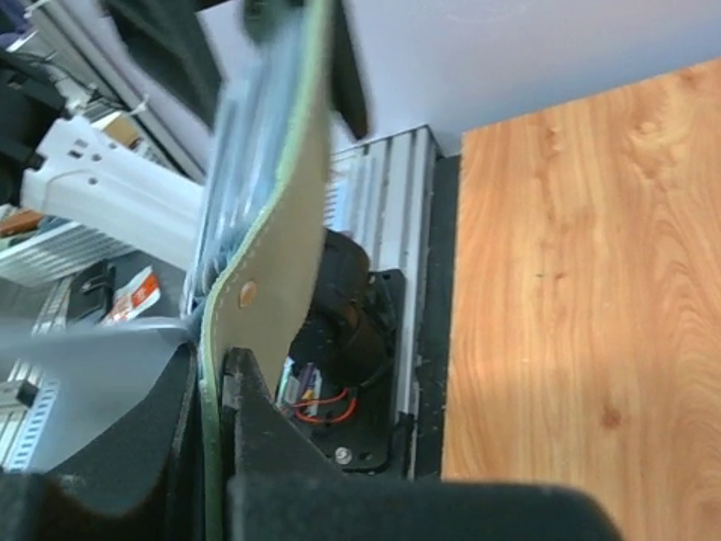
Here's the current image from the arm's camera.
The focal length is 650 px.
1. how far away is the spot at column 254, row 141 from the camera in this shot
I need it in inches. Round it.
6in
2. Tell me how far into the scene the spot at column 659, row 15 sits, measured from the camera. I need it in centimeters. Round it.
64cm
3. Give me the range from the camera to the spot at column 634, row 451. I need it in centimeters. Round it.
45cm
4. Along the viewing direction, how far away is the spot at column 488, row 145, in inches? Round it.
27in
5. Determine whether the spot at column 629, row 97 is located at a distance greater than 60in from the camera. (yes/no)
no
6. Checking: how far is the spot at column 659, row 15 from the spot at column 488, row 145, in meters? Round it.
0.18m
